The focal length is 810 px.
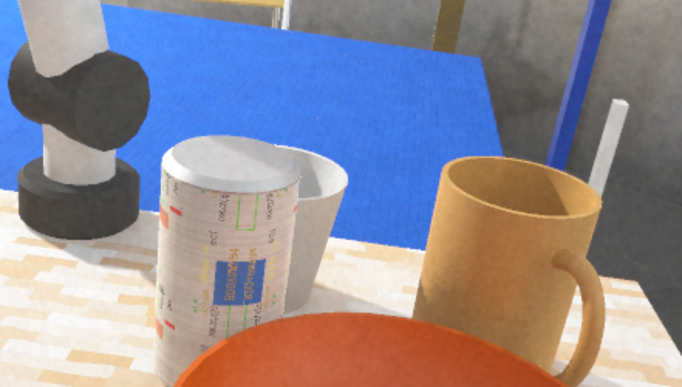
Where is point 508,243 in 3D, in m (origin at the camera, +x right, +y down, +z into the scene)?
(0.079, 0.024, 0.392)

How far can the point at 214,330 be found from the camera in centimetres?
37.8

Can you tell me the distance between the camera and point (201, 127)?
78.0 cm

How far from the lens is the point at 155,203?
60.7cm

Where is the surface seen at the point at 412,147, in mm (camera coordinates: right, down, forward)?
(70, -45, 807)

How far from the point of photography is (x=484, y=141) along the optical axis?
0.855m

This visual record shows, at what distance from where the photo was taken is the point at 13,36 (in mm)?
1003

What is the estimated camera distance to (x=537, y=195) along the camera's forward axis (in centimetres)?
45.9

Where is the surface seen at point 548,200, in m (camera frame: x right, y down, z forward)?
(0.114, 0.004, 0.456)

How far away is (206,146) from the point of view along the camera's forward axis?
15.23 inches

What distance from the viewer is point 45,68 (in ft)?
1.637

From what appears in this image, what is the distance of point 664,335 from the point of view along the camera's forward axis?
1.740ft

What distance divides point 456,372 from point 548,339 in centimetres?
5.6
